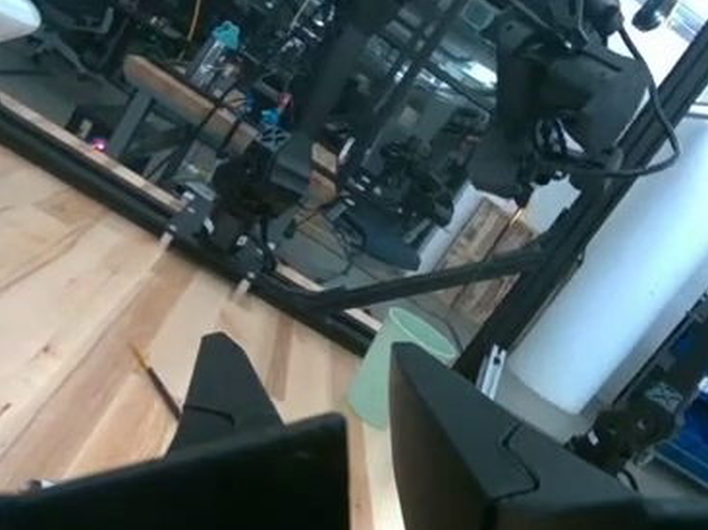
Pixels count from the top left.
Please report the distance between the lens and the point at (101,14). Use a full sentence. Seen from the camera, the point at (101,14) lies at a depth of 11.9 ft.
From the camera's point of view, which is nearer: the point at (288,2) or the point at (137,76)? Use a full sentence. Between the point at (137,76) and the point at (288,2), the nearer to the camera turns out to be the point at (137,76).
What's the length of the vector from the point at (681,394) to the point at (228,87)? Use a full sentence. Measured point to point, the point at (681,394) and the point at (228,87) are 5.8 ft apart.
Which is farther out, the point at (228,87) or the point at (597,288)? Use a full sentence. Ranking the point at (228,87) and the point at (597,288) by depth, the farther comes out as the point at (597,288).
